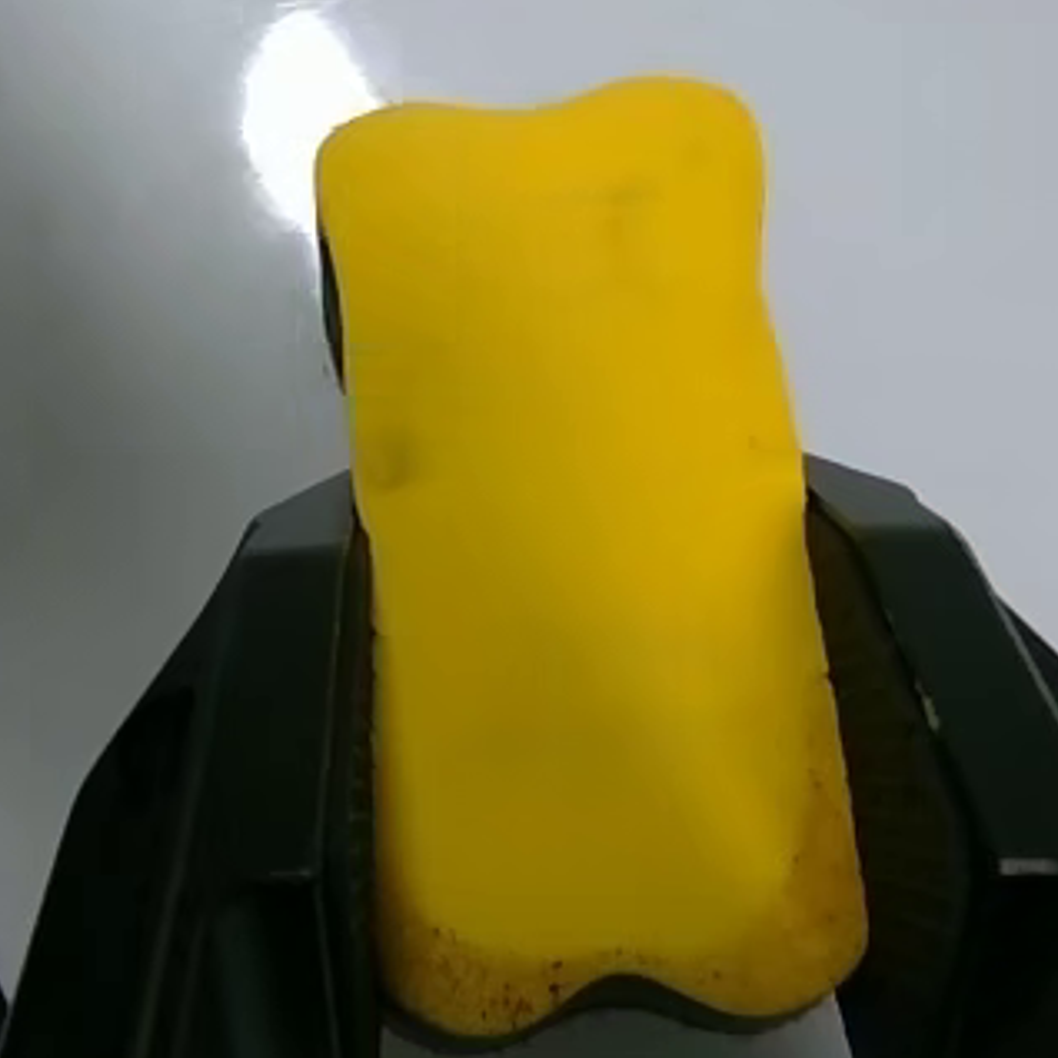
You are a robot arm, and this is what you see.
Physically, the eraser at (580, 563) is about 58 mm in length.
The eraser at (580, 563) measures 27 mm across.
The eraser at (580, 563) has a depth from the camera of 79 mm.
